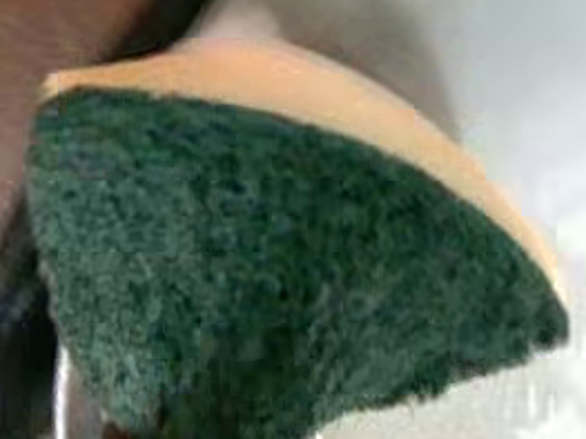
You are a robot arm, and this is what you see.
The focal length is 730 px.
What's the camera depth reading for the sponge @ column 266, row 288? I need it in m. No need to be exact. Answer: 0.07 m
Is point column 500, row 10 nearer the camera than point column 186, row 101 is? (Y/N) Answer: N
What's the range from the camera to point column 143, row 166? I need it in m. No need to be exact. Answer: 0.07 m
For the log: distance between the sponge @ column 266, row 288 and point column 143, row 166? I need it in m. No need to be exact. Answer: 0.02 m
What is the depth value of point column 181, row 239? I need it in m. No need to be exact. Answer: 0.07 m
depth of point column 444, row 244
I need it in m. No need to be exact. Answer: 0.08 m
Would you say point column 203, row 357 sits under 0.05 m away from the camera? (Y/N) Answer: N
